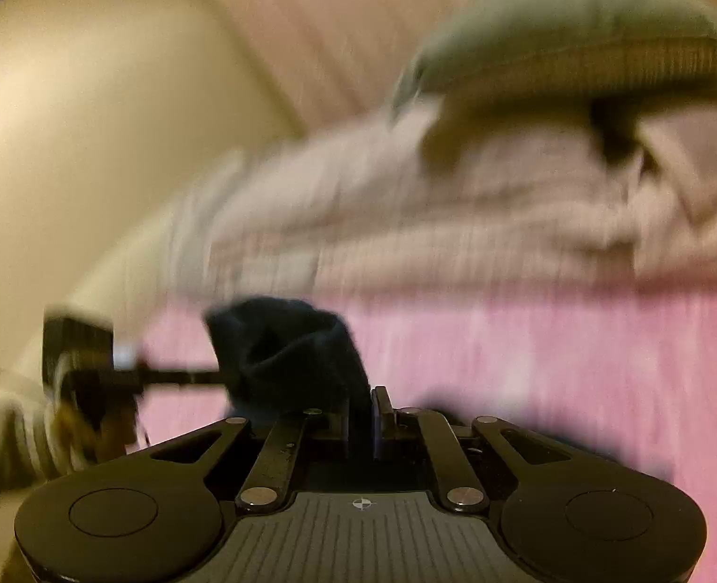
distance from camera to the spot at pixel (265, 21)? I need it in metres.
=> about 1.326m
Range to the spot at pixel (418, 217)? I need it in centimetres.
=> about 38.0cm
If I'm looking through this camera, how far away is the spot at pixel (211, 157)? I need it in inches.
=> about 52.6in
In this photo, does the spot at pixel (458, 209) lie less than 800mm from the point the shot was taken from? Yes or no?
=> yes
